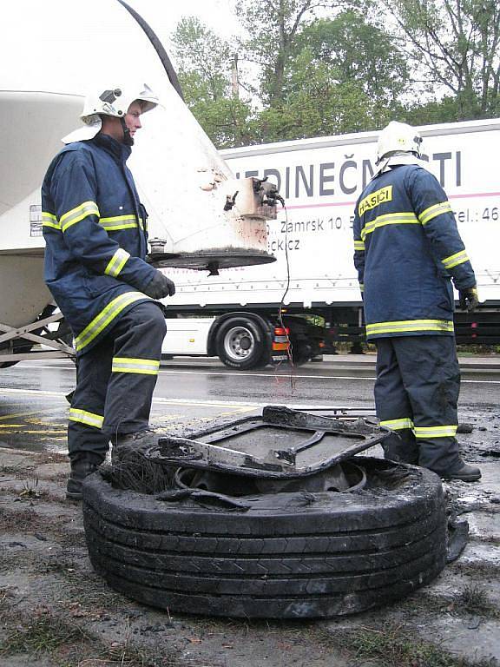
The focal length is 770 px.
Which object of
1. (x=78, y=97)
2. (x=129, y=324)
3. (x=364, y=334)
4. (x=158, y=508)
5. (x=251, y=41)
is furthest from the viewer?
(x=251, y=41)

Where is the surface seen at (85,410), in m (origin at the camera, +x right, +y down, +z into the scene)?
(-0.76, 0.35, 3.54)

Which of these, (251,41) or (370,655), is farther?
(251,41)

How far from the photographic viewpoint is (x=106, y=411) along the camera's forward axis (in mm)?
3191

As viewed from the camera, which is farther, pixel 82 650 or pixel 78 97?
pixel 78 97

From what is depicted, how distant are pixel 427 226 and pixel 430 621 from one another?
2225 millimetres

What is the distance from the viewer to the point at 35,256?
5.14 m

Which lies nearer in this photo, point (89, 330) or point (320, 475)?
point (320, 475)

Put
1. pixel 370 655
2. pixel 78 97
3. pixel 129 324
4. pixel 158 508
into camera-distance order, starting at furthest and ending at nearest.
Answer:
1. pixel 78 97
2. pixel 129 324
3. pixel 158 508
4. pixel 370 655

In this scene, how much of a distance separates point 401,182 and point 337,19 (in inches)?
1074

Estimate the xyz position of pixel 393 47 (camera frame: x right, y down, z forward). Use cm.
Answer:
(522, -1040, 2795)

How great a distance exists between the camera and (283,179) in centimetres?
1270

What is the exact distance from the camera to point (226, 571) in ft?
6.73

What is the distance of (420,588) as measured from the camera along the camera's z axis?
227 centimetres

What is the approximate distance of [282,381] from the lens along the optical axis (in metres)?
10.1

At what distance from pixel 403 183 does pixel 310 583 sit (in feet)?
8.04

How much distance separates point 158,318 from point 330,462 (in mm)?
1179

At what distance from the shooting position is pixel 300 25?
2961cm

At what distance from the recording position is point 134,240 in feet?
11.6

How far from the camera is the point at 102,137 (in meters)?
3.50

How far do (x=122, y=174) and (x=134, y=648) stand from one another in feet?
7.34

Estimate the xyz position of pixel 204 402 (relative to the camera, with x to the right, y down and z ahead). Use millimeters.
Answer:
(-447, 677, 7547)

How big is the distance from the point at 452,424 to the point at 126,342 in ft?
5.51
